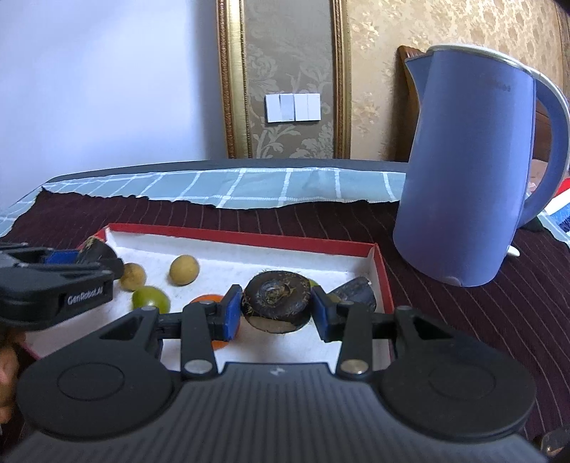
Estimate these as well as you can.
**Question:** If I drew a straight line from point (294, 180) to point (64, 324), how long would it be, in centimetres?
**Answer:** Looks like 40.6 centimetres.

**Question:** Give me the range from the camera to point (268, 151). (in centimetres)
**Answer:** Somewhere near 83.0 centimetres.

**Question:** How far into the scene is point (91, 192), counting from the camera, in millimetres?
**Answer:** Maybe 497 millimetres.

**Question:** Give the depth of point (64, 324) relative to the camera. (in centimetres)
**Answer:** Approximately 18.6 centimetres.

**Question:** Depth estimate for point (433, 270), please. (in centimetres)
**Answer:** 23.5 centimetres from the camera.

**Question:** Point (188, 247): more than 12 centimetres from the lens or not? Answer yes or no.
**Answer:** Yes

